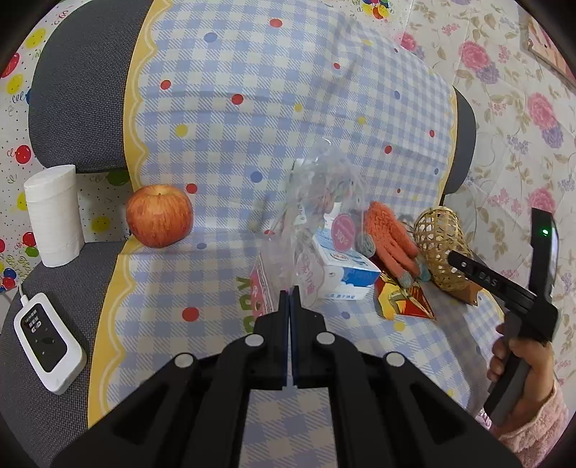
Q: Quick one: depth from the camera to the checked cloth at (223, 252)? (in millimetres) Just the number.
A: 240
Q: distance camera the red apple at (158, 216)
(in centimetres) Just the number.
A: 19.9
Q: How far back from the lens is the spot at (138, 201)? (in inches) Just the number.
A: 7.6
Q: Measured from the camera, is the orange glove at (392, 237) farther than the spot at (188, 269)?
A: Yes
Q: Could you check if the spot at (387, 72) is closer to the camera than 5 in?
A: No
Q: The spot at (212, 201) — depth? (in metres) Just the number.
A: 0.273
